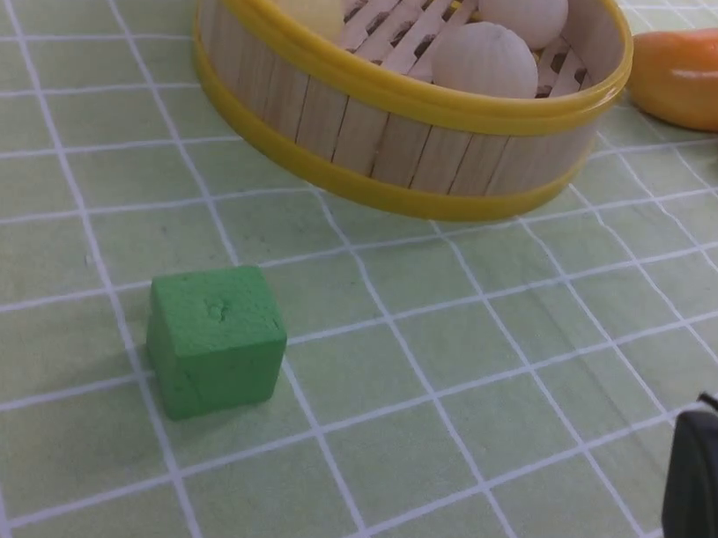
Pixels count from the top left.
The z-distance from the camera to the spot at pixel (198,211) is 335 mm.
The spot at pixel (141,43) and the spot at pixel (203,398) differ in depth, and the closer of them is the spot at pixel (203,398).
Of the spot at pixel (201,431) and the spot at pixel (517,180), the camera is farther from the spot at pixel (517,180).
